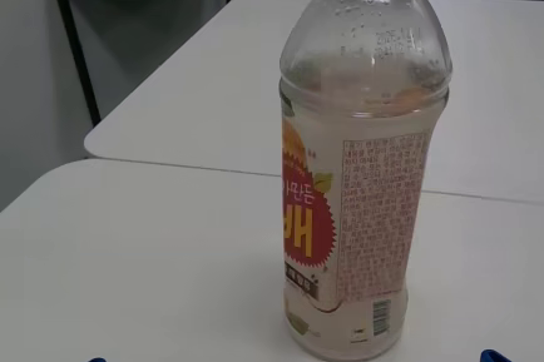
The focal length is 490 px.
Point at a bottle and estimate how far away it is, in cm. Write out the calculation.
Position in the image: (362, 90)
Endpoints: (282, 118), (438, 118)
Span in the image = 438 - 282 = 156 px
True span ≈ 5.9 cm
Distance = focal length · true span / span in the image = 490 · 5.9 / 156 = 18.5 cm
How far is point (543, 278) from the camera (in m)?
0.311
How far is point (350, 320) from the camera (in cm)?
23.9
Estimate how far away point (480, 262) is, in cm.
32.5
